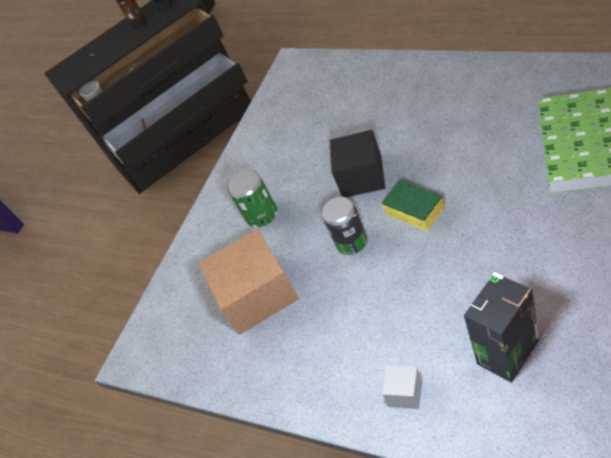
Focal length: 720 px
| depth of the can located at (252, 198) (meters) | 1.47 |
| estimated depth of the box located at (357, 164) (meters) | 1.45 |
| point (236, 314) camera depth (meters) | 1.35 |
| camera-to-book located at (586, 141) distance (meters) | 1.37 |
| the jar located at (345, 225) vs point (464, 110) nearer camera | jar located at (345, 225) |
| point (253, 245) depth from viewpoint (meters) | 1.39 |
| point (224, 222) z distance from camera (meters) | 1.59 |
